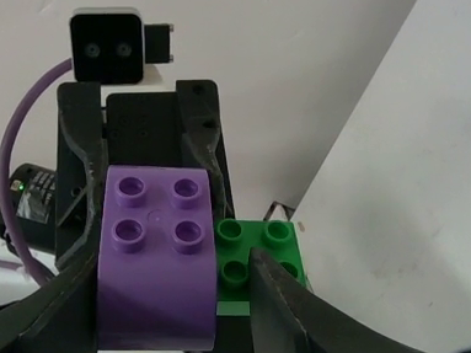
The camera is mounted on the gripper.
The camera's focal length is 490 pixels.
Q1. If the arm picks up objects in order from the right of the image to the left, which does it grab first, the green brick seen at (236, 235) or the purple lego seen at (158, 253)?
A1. The green brick

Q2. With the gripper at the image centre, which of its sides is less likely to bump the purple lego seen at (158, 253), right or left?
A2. Right

